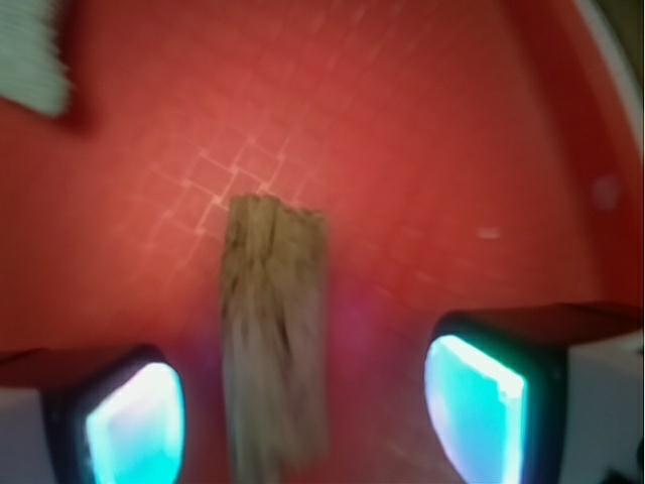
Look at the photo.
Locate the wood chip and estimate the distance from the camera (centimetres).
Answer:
column 275, row 333, 6.5cm
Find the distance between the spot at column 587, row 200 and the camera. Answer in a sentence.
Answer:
From the look of it, the spot at column 587, row 200 is 8.8cm from the camera.
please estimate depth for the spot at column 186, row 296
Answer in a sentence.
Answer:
The range from the camera to the spot at column 186, row 296 is 7.4cm.
